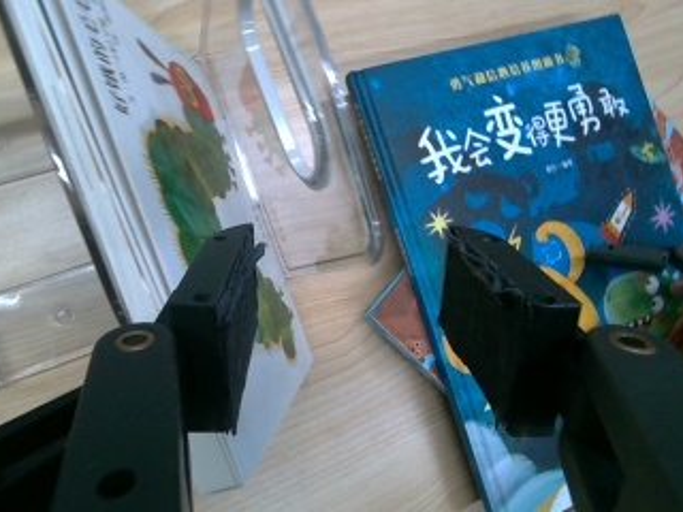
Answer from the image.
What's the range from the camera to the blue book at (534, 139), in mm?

Close to 309 mm.

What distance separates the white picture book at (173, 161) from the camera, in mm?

I'd estimate 174 mm.

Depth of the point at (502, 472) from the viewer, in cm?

It's roughly 28.1 cm from the lens.

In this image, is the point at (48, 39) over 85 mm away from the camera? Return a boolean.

true

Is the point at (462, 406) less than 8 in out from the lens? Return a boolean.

false

